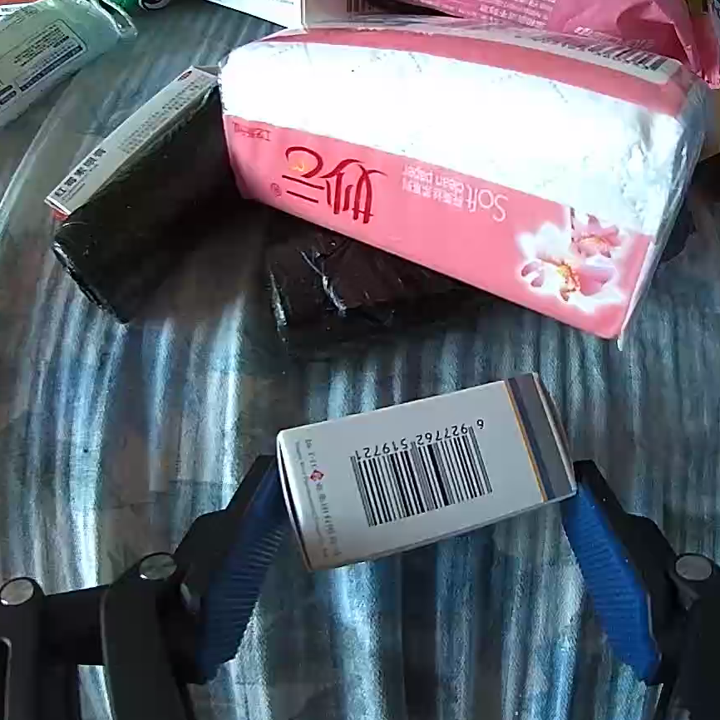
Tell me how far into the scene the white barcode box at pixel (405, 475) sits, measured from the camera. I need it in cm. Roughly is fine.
10 cm
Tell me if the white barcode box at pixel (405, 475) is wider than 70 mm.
no
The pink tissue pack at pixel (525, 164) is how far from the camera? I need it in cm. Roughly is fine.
9 cm
